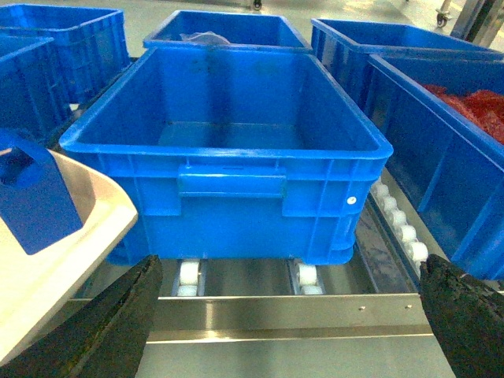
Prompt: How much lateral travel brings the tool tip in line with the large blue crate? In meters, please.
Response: From here, 0.038 meters left.

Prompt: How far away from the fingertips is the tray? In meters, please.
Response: Looks like 0.237 meters.

